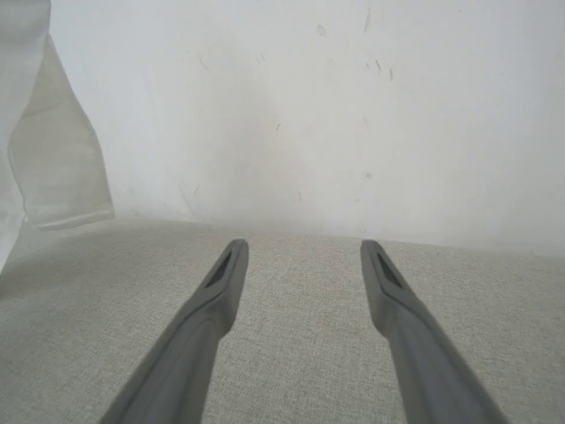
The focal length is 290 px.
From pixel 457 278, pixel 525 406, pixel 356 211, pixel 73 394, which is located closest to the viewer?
pixel 525 406

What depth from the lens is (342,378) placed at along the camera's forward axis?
0.615ft

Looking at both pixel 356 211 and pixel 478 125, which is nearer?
pixel 478 125

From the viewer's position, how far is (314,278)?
29.7 cm

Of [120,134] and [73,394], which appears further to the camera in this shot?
[120,134]

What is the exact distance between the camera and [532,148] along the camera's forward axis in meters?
0.364

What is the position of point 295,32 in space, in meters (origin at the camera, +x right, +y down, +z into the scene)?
(0.019, -0.255, 0.425)

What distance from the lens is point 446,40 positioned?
35.9 cm

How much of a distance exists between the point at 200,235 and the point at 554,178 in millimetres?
504

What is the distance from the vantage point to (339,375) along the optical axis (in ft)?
0.624

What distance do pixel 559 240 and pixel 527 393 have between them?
35.6 cm

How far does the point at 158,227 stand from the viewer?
47.1 centimetres

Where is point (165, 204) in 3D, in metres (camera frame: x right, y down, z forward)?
(-0.260, -0.018, 0.678)

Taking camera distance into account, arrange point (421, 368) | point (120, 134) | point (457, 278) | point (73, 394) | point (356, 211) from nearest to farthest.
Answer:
point (421, 368) < point (73, 394) < point (457, 278) < point (356, 211) < point (120, 134)

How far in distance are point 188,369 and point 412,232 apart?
48.3 cm

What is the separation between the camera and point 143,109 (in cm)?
58.6

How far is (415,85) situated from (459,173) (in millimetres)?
144

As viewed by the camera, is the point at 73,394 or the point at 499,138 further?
the point at 499,138

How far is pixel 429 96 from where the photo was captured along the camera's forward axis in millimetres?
391

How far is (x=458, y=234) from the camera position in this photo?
0.448 meters

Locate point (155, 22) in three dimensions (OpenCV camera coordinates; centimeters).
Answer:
(-20.3, -30.7, 50.0)

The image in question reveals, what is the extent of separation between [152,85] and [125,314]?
17.16 inches

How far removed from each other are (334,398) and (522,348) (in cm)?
14.8
